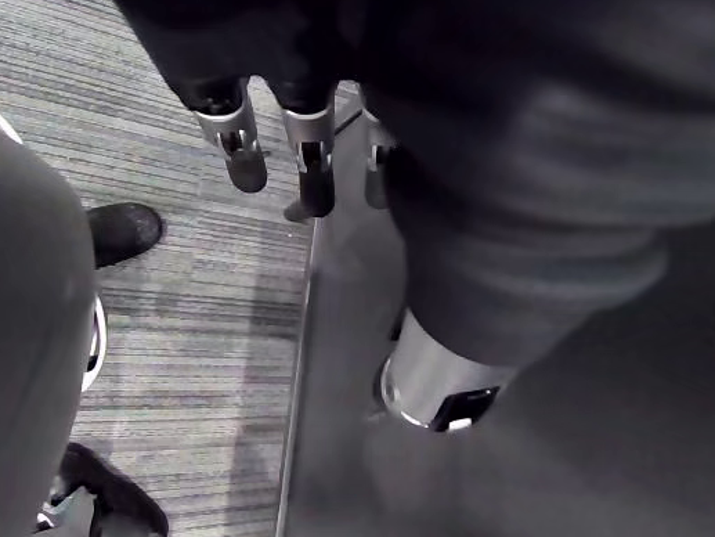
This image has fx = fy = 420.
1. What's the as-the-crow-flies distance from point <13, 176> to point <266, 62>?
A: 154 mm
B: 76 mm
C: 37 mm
B
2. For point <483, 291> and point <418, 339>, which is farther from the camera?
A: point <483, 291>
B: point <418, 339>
B
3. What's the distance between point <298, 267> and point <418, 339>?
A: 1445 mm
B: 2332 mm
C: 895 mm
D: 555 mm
D
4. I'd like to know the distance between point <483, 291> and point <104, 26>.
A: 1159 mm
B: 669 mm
B
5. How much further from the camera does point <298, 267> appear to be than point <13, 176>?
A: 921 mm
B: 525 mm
B
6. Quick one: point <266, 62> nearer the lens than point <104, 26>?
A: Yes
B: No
A
